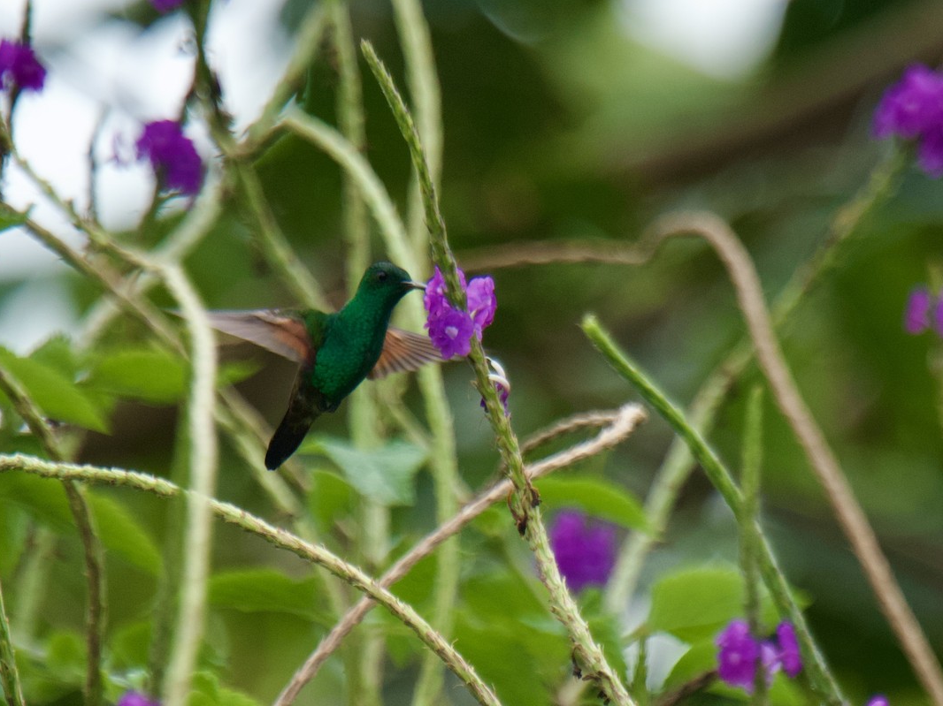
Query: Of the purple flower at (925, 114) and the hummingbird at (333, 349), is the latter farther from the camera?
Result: No
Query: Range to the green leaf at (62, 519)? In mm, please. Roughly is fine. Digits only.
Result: 713
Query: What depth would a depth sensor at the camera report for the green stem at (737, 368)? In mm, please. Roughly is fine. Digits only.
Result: 865
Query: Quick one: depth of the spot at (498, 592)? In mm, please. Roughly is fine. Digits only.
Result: 799
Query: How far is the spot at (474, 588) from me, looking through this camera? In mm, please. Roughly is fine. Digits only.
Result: 808
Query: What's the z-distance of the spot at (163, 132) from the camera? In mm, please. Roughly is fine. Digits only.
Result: 867
